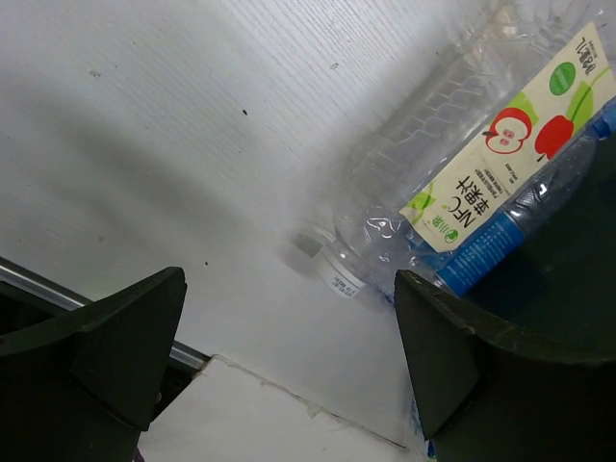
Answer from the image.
camera to point (503, 379) distance pls
Tell me briefly.
6.9 centimeters.

what is distance between point (503, 379) and point (38, 50)
Tell me briefly.
Approximately 25.7 centimeters.

What distance separates point (238, 204) from the camera? Tell me briefly.
Maybe 27.2 centimeters.

Is the camera more than 10 centimeters away from point (38, 50)?
Yes.

